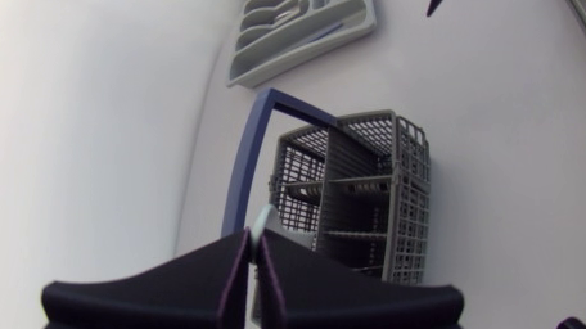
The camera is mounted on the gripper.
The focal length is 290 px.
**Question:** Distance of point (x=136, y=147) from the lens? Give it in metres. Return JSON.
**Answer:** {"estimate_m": 0.664}

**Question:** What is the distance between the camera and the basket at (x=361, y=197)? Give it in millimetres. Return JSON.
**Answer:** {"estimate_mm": 304}

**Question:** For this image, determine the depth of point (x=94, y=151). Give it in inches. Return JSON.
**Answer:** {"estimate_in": 22.9}

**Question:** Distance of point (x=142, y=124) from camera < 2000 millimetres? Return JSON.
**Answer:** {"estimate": true}

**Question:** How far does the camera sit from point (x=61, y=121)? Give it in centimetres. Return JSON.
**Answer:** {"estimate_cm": 52.1}

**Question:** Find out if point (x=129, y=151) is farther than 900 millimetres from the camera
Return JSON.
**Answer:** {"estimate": false}

